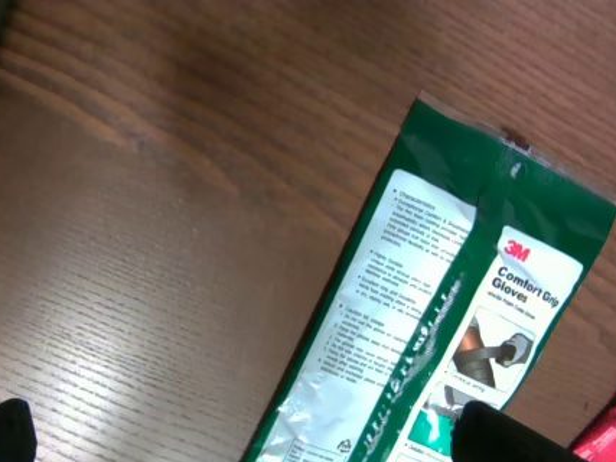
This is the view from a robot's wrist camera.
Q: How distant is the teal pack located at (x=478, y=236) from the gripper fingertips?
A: about 0.212 meters
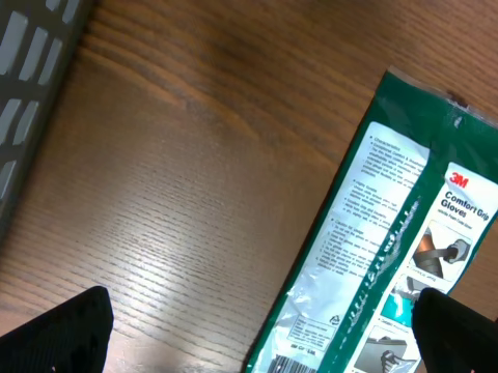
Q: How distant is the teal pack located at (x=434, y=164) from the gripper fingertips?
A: about 0.215 meters
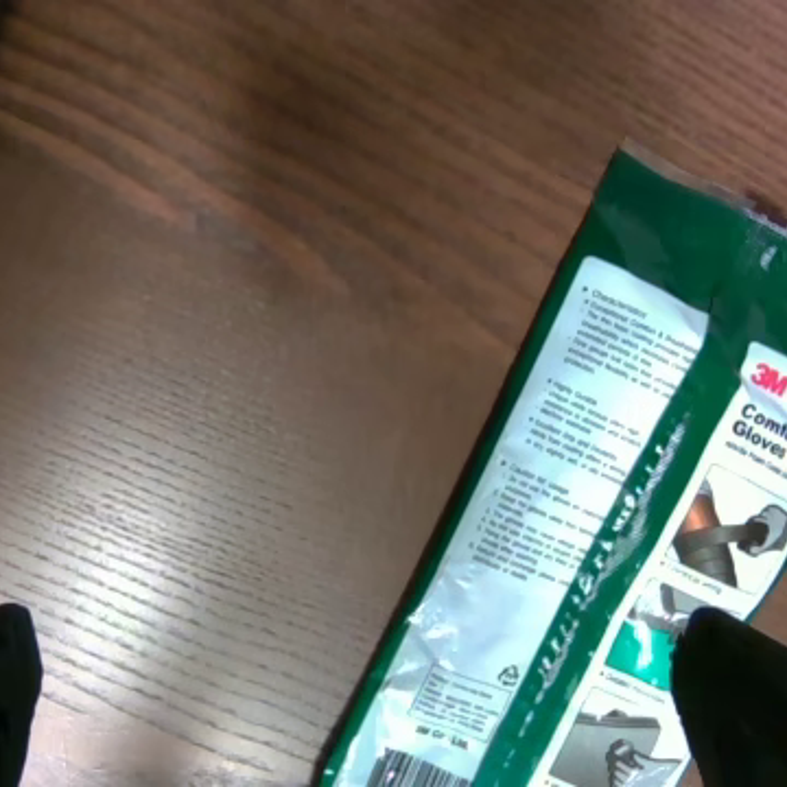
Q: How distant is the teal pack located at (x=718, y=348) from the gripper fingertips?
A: about 0.214 meters
